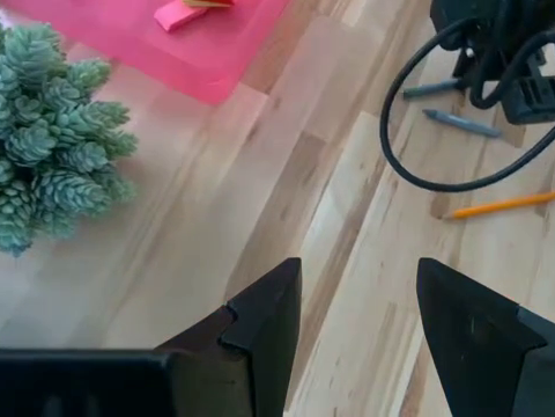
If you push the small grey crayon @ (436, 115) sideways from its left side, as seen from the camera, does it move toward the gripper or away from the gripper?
away from the gripper
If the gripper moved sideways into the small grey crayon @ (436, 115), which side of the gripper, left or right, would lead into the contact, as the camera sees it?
right
